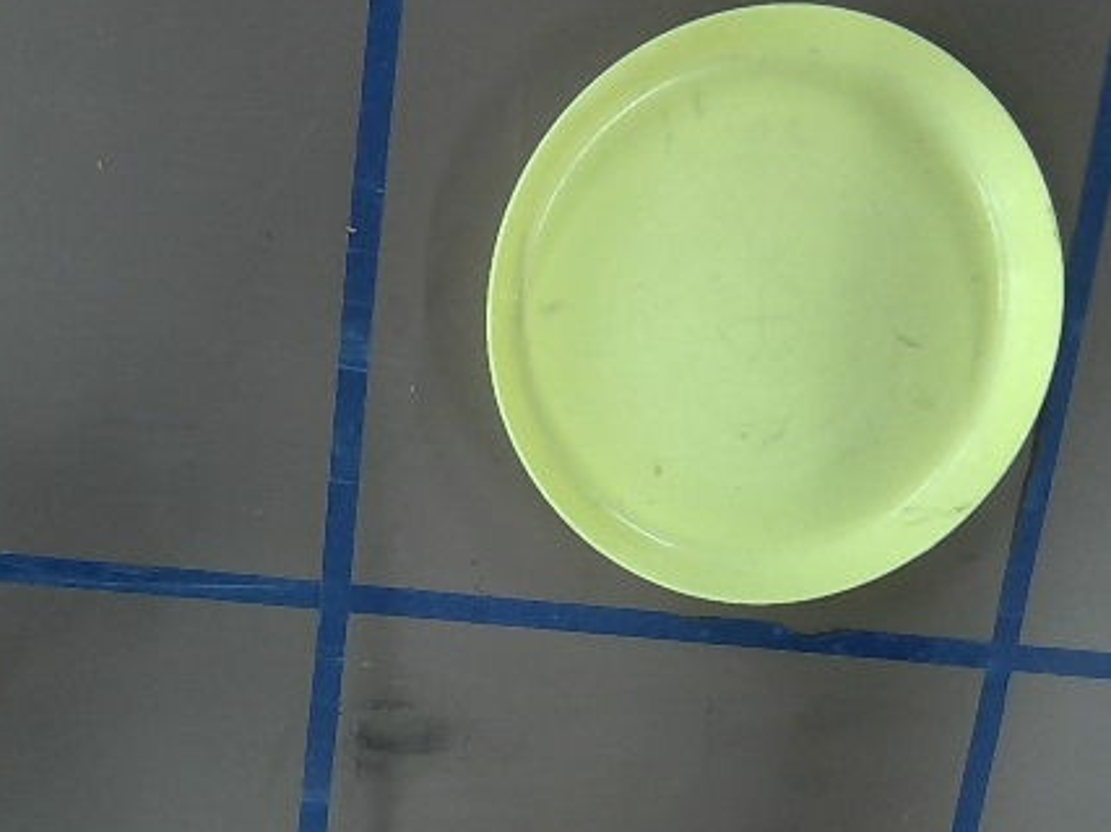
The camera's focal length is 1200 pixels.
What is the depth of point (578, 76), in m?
0.38
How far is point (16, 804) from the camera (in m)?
0.42
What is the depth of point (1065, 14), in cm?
38.3
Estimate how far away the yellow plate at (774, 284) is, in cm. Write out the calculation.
Physical size ~ 18.6 cm
Edges: (774, 6), (774, 601)
Apparent size = 601 - 6 = 595 px
Distance = focal length * physical size / apparent size = 1200 * 18.6 / 595 = 37.5 cm
